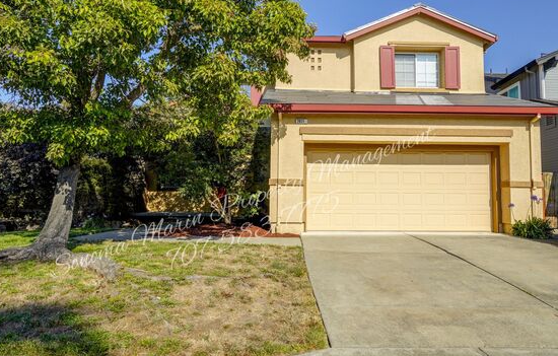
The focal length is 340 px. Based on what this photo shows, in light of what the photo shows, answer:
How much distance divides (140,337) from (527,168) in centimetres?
1023

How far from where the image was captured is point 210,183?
1044 centimetres

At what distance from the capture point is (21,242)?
815 cm

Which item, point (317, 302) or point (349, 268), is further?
point (349, 268)

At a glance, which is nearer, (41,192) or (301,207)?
(301,207)

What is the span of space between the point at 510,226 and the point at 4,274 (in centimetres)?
1109

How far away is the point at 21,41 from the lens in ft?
16.9

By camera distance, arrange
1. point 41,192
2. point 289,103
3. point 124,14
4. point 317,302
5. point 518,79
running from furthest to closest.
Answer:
point 518,79
point 41,192
point 289,103
point 124,14
point 317,302

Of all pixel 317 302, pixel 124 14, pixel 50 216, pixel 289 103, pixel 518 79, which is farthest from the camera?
pixel 518 79

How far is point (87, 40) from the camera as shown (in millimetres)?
5083

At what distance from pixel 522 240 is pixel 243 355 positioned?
8.18 meters

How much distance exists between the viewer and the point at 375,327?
3575 millimetres

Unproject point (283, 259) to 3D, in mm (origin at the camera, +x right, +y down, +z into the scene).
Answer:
(92, 1525, 6427)

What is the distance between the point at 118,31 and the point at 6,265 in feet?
13.9

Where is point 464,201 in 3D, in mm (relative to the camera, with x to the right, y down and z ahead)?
(5317, 671, 9661)

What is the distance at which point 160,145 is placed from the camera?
7078mm

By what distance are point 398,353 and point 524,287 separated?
9.67 ft

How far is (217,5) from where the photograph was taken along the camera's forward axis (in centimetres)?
603

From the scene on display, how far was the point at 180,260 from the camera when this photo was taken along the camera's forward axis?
20.6 feet

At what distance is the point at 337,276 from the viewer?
5.34 meters

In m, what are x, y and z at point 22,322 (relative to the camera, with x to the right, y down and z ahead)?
(-2.68, 1.51, 3.67)

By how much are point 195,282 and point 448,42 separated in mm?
11236
